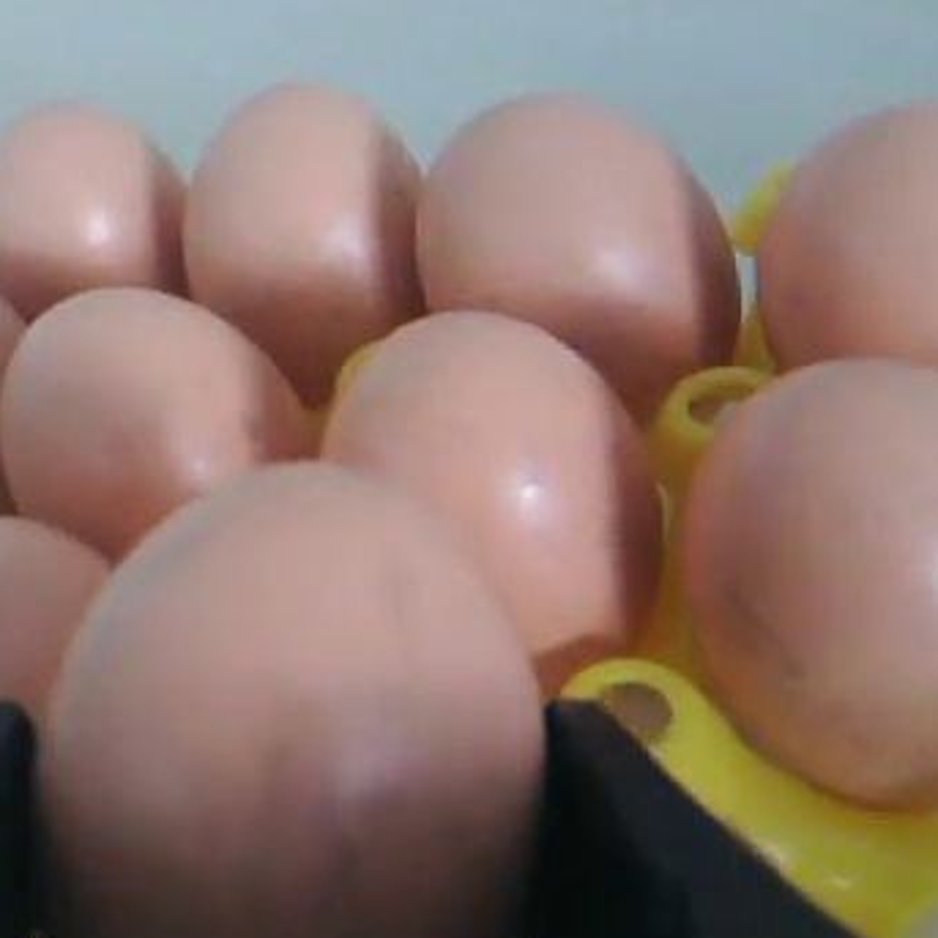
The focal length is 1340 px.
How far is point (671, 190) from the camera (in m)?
0.198
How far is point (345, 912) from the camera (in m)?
0.097
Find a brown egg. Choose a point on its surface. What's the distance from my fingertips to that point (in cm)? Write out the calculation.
Where the fingertips would meet: pixel (288, 802), depth ≈ 12.0 cm
Brown egg: pixel (288, 764), depth ≈ 9.7 cm
Forward = object depth - fingertip depth = 9.7 - 12.0 = -2.3 cm
Right of the fingertips ≈ 0.0 cm
Down from the fingertips ≈ -0.9 cm
Distance = √(forward² + right² + down²) = √((-2.3)² + 0.0² + (-0.9)²) = 2.5 cm
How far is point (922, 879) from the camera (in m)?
0.146
